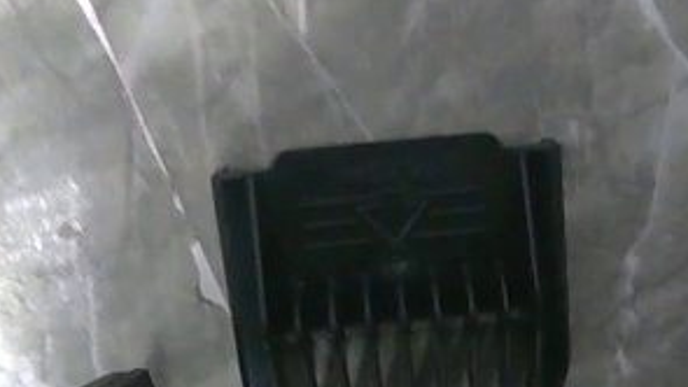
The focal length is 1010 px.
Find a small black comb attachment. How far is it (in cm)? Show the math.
Location: (392, 238)
Edges: (233, 322), (565, 291)
Apparent size = √((565 − 233)² + (322 − 291)²) = 333 px
Actual size ≈ 5.0 cm
Distance = focal length × actual size / apparent size = 1010 × 5.0 / 333 = 15.2 cm
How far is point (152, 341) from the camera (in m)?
0.15
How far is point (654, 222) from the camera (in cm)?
15.7
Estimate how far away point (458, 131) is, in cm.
15.0
